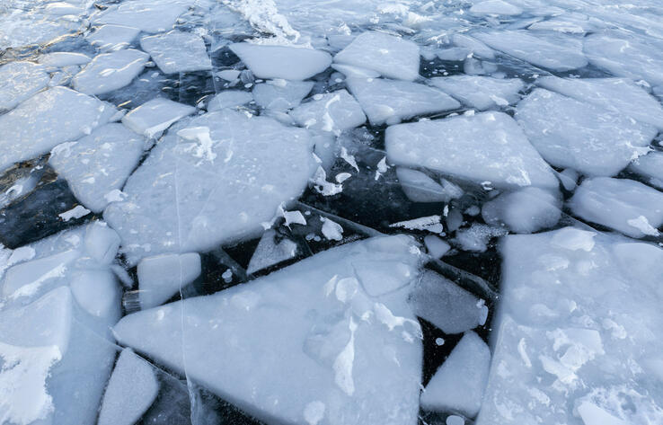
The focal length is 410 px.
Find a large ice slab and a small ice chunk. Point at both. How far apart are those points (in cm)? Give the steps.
Large ice slab: pixel (210, 184), depth ≈ 184.4 cm
Small ice chunk: pixel (471, 150), depth ≈ 200.0 cm
Difference across the image ≈ 124.0 cm
Depth difference = 200.0 - 184.4 = 15.6 cm
Distance = √(difference across the image² + depth difference²) = √(124.0² + 15.6²) = 125.0 cm
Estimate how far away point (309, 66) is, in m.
2.770
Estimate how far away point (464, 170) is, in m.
1.903
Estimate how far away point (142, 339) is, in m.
1.377
